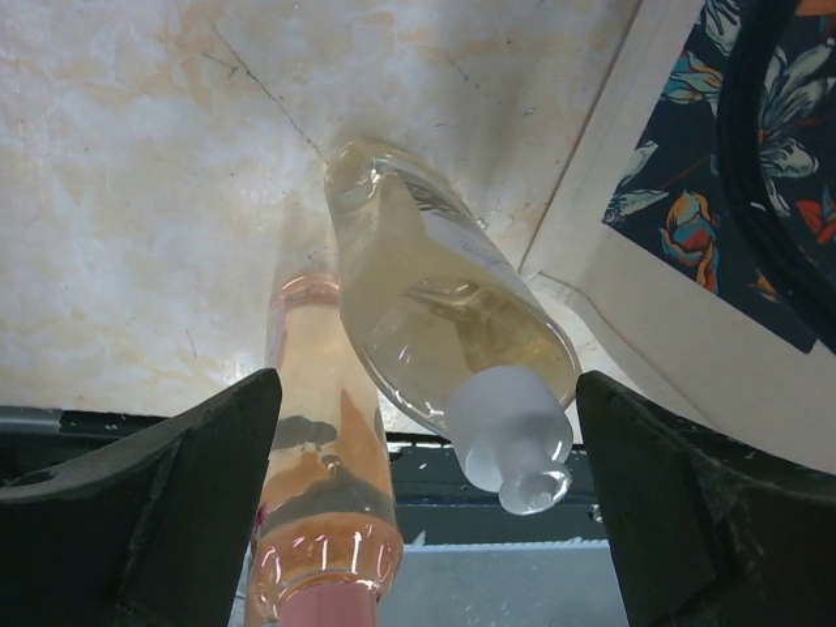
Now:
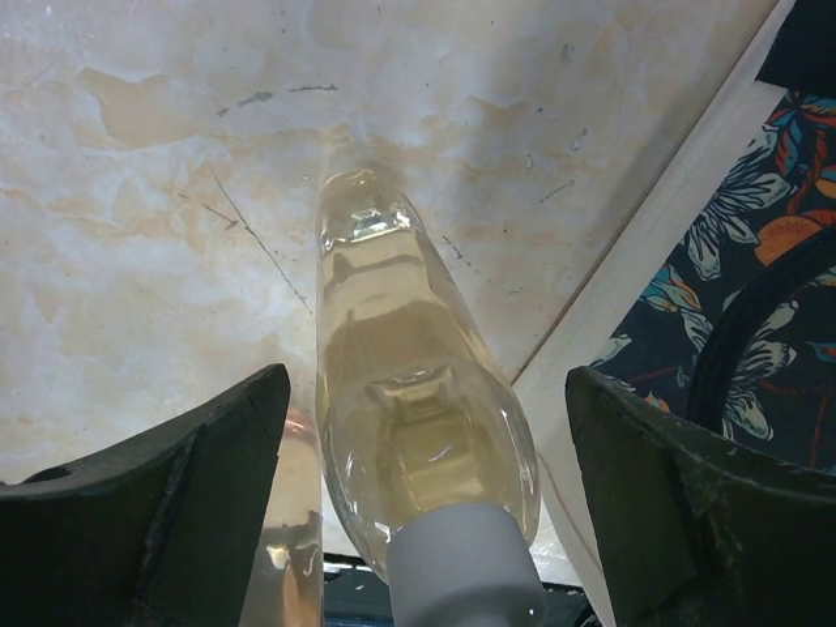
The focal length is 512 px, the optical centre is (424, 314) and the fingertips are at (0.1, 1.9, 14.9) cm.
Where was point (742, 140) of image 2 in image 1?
out of view
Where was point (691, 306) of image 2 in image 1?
[716, 87]
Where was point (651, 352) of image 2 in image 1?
[680, 150]
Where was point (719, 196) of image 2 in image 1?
out of view
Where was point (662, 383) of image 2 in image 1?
[696, 176]
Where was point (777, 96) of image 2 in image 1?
out of view
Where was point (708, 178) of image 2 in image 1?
out of view
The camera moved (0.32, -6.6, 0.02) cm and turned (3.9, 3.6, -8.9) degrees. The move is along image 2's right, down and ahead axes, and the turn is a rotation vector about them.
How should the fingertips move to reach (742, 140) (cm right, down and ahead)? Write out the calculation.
In image 1: out of view, so can't triangulate
Depth ≈ 24.2 cm
Right of the camera ≈ 15.2 cm
Down from the camera ≈ -8.3 cm
Offset = (right, down, depth) - fingertips = (15.2, -8.3, 24.2) - (0.1, 1.9, 14.9) = (15.1, -10.2, 9.3) cm
Between the fingers? no
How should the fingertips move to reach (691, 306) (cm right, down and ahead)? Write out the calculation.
In image 1: (716, 87)
Lens distortion: small
With the camera's turn undone = (716, 87) rotated by (-3.9, -3.6, 8.9) degrees = (695, 176)
Shift in y = 176 - 306 = -130 px
Pixels from centre = 176 - 314 = -138 px
Depth = (focal length * move down - pixels from centre * move ahead) / shift = (512 * (-6.6) - (-138) * 0.02) / (-130) = (-3379.2 - (-2.76)) / (-130) = -3376.44 / (-130) = 26.0 cm
Right of the camera = (x - centre x) * depth / focal length = (691 - 424) * 26.0 / 512 = 13.6 cm
Down from the camera = (y - centre y) * depth / focal length = (306 - 314) * 26.0 / 512 = -0.4 cm
Offset = (right, down, depth) - fingertips = (13.6, -0.4, 26.0) - (0.1, 1.9, 14.9) = (13.5, -2.3, 11.1) cm
Between the fingers? no
